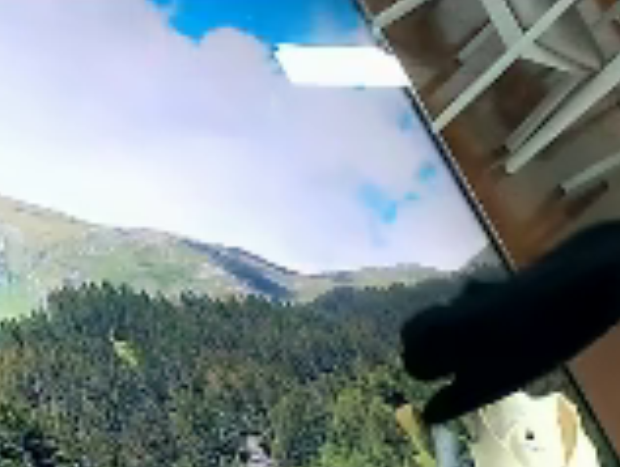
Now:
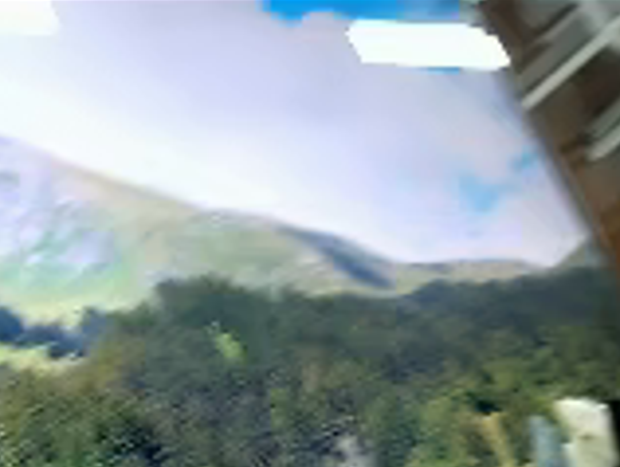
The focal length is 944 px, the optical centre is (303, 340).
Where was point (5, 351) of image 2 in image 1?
out of view
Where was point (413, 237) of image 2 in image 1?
[312, 250]
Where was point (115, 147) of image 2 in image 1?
[5, 173]
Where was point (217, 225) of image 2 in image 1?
[112, 246]
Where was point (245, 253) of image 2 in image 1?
[141, 271]
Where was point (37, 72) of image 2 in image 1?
out of view
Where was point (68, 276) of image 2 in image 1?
out of view
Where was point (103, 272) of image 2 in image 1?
out of view
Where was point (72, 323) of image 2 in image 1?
out of view
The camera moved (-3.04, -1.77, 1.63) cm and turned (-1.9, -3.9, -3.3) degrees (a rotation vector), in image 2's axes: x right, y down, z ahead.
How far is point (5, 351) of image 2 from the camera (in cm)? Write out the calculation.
Match in image 1: out of view, so can't triangulate
Estimated depth ≈ 62.0 cm
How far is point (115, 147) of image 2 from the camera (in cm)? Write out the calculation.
Match in image 1: (5, 173)
Lens distortion: small
With the camera's turn undone = (5, 173) rotated by (1.9, 3.9, 3.3) degrees = (83, 129)
Disparity in x = 83 − 115 = -32 px
Pixels from centre = 83 − 303 = -220 px
Depth = (focal length × move right − pixels from centre × move ahead) ÷ disparity = (944 × (-3.04) − (-220) × 1.63) ÷ (-32) = (-2869.76 − (-358.6)) ÷ (-32) = -2511.16 ÷ (-32) = 78.5 cm
